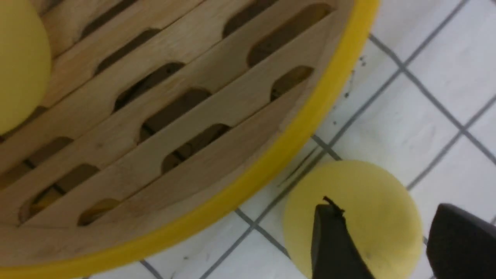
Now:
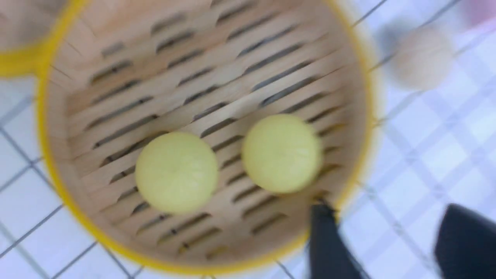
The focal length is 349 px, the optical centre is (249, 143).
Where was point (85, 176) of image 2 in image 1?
out of view
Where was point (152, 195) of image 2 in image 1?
out of view
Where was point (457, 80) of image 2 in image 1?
out of view
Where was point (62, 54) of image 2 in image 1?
out of view
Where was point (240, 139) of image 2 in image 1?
out of view
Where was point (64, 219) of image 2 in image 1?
out of view
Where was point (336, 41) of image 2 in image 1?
out of view
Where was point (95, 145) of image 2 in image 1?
out of view
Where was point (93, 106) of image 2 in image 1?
out of view
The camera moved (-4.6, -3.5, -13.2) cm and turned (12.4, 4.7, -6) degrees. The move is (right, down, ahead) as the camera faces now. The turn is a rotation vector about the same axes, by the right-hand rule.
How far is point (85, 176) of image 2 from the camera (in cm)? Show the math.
Same point in image 1: out of view, so can't triangulate
Depth by eye: about 23.7 cm
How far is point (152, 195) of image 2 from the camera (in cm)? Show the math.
Same point in image 1: out of view, so can't triangulate
Depth by eye: about 21.9 cm
